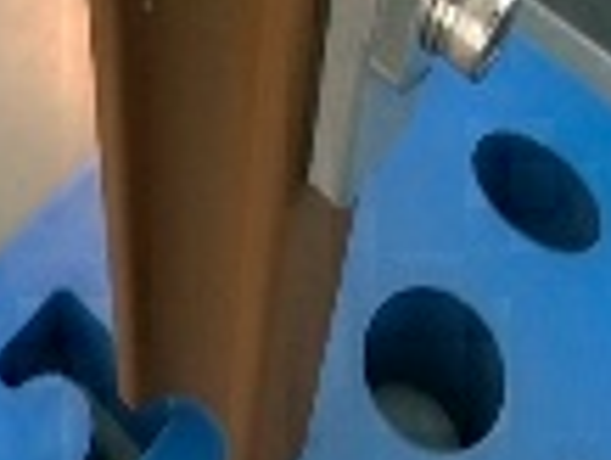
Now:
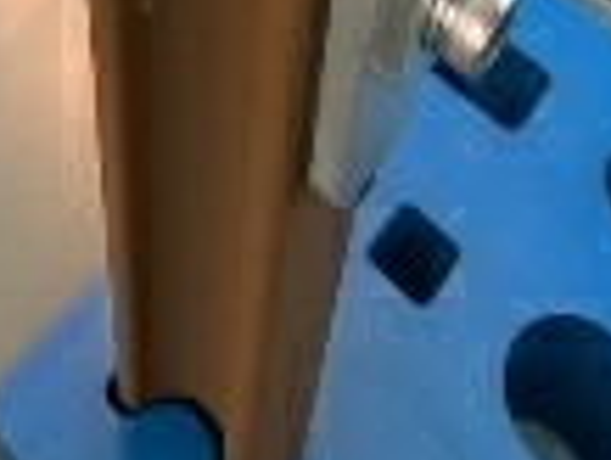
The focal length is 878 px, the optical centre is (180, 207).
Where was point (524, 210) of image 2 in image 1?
[395, 189]
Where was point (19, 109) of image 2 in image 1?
out of view
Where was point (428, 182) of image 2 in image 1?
hidden
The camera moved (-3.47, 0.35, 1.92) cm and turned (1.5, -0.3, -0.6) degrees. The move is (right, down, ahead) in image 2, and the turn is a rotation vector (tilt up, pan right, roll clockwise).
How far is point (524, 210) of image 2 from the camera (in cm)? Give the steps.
Match in image 1: (395, 189)
Lens distortion: small
With the camera's turn undone = (395, 189) rotated by (-1.5, 0.3, 0.6) degrees = (400, 214)
Parallax in x = 400 - 524 = -124 px
Pixels from centre = 400 - 180 = 220 px
Depth = (focal length * move right - pixels from centre * move ahead) / parallax = (878 * (-3.47) - 220 * 1.92) / (-124) = (-3046.66 - 422.4) / (-124) = -3469.06 / (-124) = 28.0 cm
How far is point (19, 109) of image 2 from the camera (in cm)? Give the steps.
Match in image 1: out of view, so can't triangulate
Depth ≈ 36.6 cm
